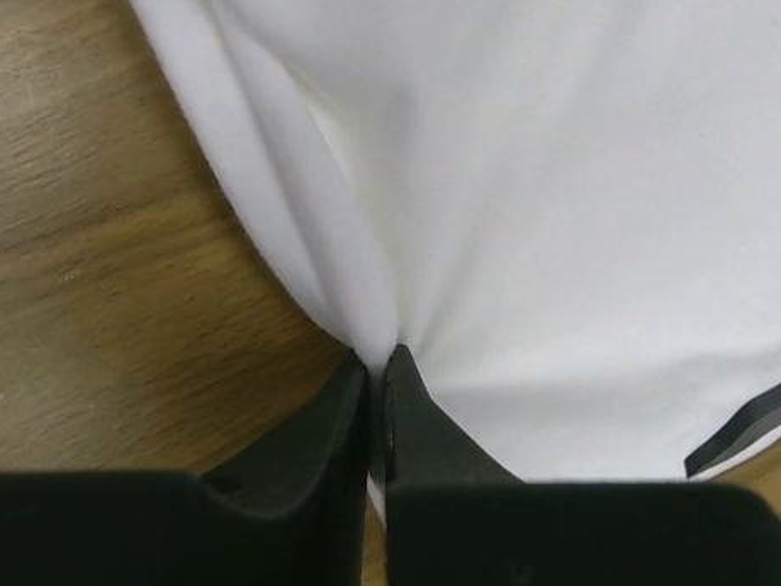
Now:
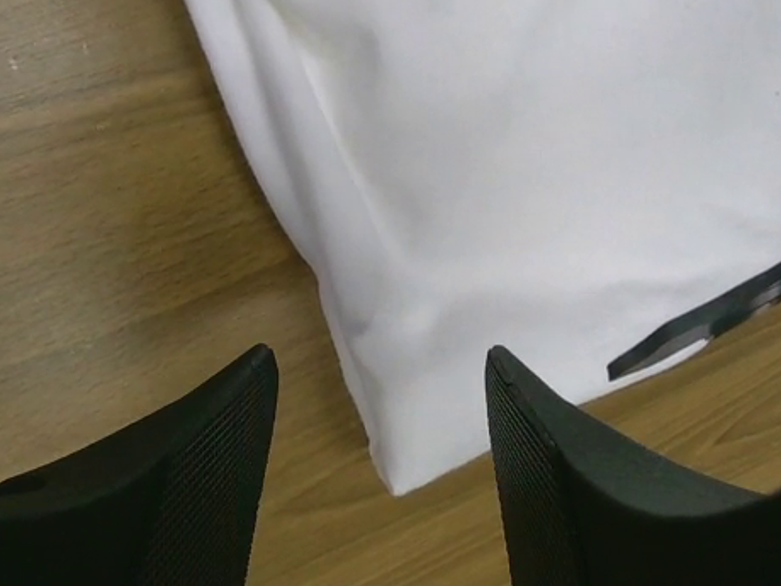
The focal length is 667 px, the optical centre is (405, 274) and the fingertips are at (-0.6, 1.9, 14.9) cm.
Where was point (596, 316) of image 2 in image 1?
[669, 401]
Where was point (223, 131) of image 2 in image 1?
[221, 265]
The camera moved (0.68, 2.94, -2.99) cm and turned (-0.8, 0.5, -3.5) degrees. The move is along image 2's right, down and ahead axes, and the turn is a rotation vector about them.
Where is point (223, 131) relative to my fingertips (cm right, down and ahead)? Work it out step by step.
In image 1: (221, 265)
Lens distortion: small
With the camera's turn undone = (221, 265) rotated by (0.8, -0.5, 3.5) degrees = (216, 244)
Parallax in y = 244 - 131 = 113 px
Pixels from centre = 244 - 274 = -30 px
Depth = (focal length * move down - pixels from centre * move ahead) / parallax = (667 * 2.94 - (-30) * (-2.99)) / 113 = (1960.98 - 89.7) / 113 = 1871.28 / 113 = 16.6 cm
Right of the camera = (x - centre x) * depth / focal length = (223 - 405) * 16.6 / 667 = -4.5 cm
Down from the camera = (y - centre y) * depth / focal length = (131 - 274) * 16.6 / 667 = -3.6 cm
From the fingertips = (right, down, depth) - fingertips = (-4.5, -3.6, 16.6) - (-0.6, 1.9, 14.9) = (-3.9, -5.5, 1.7) cm
Would closing now pinch that exact spot? no
